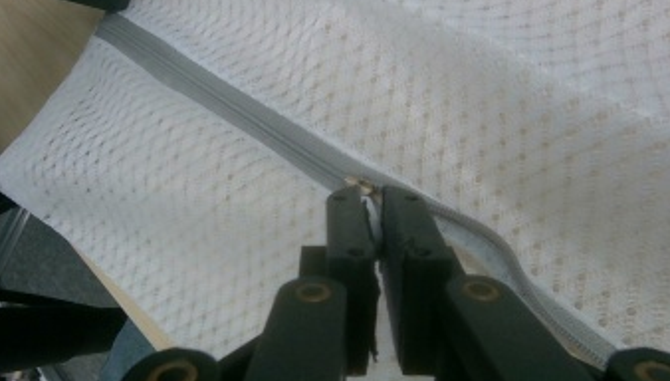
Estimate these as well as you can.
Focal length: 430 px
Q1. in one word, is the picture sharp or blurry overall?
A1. blurry

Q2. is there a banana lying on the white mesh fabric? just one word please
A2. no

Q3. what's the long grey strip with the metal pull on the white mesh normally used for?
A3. it's a zipper, used for opening and closing fabric things like bags.

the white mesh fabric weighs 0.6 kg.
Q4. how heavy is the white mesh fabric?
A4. the white mesh fabric weighs 0.6 kg.

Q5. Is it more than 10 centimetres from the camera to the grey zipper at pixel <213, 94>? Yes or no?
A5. Yes.

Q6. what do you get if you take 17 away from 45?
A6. taking 17 away from 45 leaves 28.

